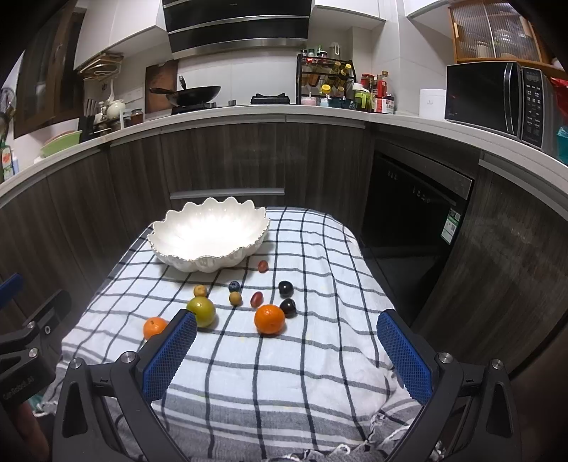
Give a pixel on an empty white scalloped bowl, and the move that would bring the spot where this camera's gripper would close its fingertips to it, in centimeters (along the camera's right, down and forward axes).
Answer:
(209,238), offset (-19.5, -5.5, 39.9)

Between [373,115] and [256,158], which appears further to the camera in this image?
[256,158]

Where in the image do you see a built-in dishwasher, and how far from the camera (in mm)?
(412,220), 616 mm

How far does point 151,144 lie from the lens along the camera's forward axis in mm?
813

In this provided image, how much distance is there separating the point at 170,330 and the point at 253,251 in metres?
0.362

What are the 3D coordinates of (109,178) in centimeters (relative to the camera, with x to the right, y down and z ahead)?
(-96.5, -36.7, 86.1)

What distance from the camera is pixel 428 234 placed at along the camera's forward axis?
53.0 centimetres

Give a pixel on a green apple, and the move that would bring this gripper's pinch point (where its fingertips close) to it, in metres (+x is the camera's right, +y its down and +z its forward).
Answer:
(201, 311), offset (-0.126, 0.060, 0.165)

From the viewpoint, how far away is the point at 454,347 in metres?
0.373

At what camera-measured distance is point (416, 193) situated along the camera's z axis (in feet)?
1.875

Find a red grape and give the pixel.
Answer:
(263, 266)

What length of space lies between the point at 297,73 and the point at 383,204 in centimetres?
98.5

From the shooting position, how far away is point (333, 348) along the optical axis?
0.276 meters

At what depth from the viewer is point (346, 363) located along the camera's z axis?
0.244 meters

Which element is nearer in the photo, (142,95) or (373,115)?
(373,115)

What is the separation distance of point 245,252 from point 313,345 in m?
0.210

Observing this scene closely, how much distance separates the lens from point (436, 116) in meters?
0.634

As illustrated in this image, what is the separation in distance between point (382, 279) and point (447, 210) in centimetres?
46.6

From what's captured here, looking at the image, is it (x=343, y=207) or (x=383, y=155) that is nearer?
(x=383, y=155)

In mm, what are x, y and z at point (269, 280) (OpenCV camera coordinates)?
(-33, 65, 412)

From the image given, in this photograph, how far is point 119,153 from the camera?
0.808 m

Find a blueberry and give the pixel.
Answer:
[233,286]
